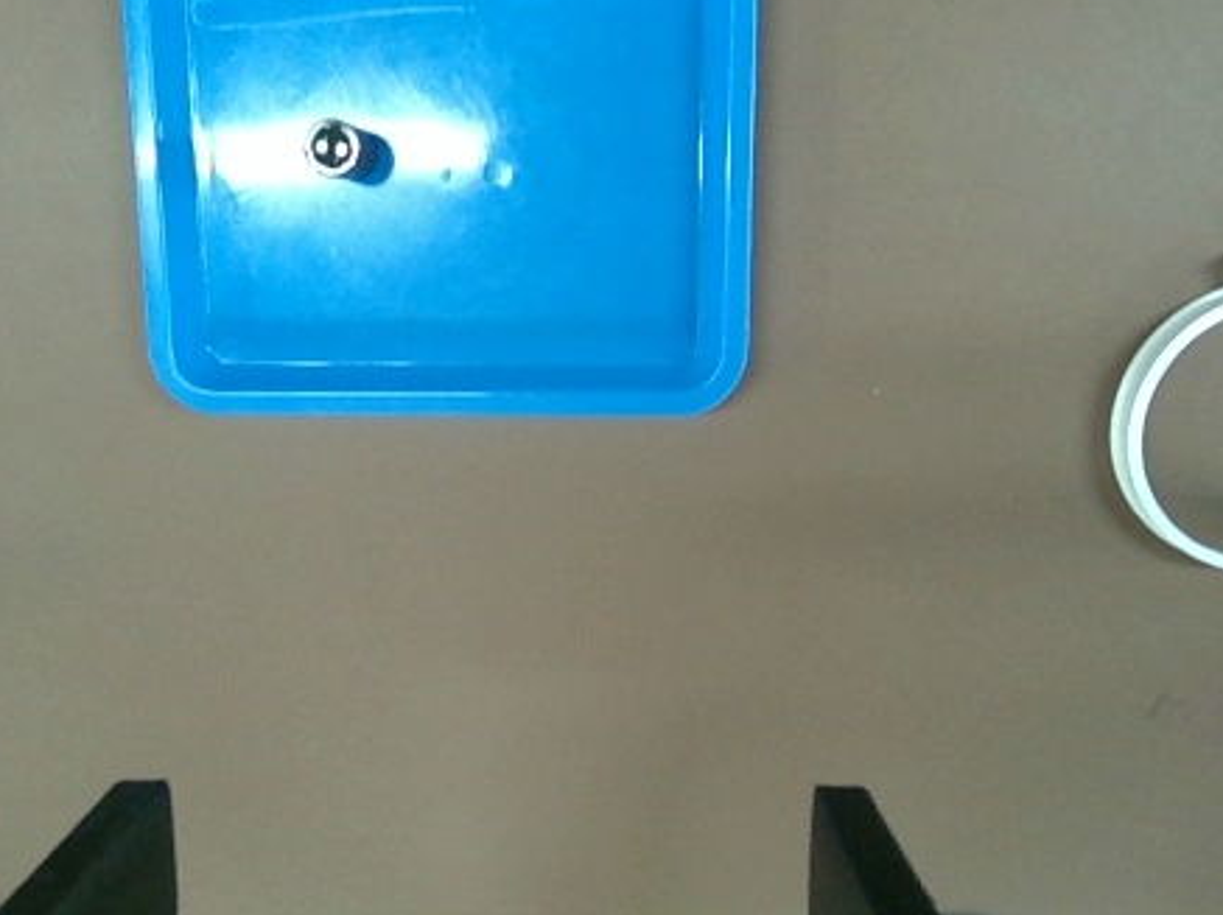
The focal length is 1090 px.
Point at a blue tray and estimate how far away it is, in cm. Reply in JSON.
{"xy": [443, 144], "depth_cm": 60.4}
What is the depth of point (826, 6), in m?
0.579
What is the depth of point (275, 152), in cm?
60.9
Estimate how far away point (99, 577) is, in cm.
66.5
